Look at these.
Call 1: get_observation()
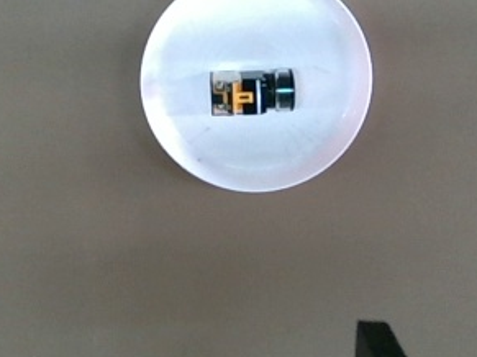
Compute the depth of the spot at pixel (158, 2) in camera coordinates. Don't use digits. fifty centimetres
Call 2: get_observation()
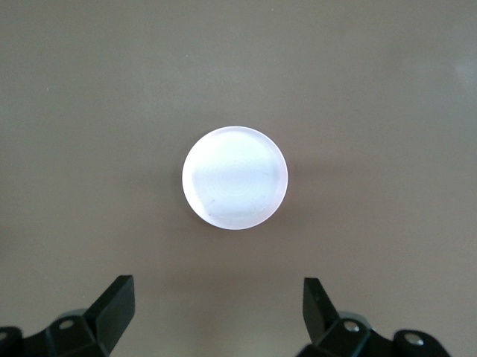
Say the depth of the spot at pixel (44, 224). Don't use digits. fifty-two centimetres
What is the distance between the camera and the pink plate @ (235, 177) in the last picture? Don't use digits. fifty-two centimetres
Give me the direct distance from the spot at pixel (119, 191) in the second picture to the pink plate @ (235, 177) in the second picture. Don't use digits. twenty-one centimetres
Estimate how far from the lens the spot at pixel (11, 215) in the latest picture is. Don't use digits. fifty-two centimetres
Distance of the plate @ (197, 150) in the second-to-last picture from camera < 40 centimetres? no
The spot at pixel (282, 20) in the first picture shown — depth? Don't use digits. fifty centimetres
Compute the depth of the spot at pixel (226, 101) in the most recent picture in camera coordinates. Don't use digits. fifty centimetres
